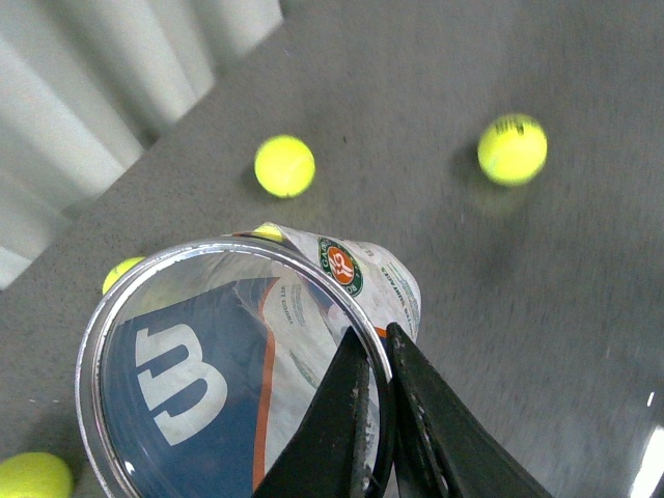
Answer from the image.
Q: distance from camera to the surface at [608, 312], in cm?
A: about 39.2 cm
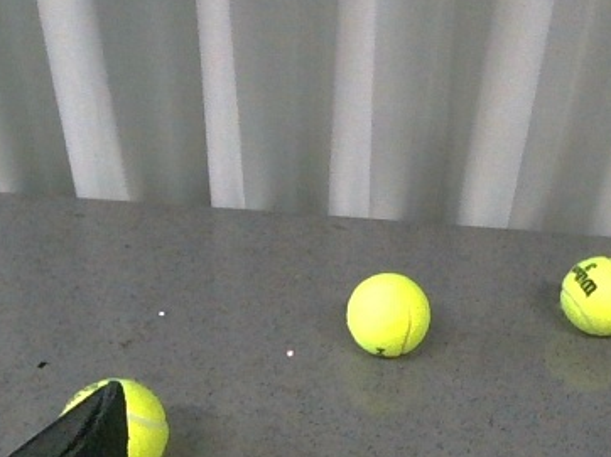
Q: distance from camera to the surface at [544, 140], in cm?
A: about 69.3 cm
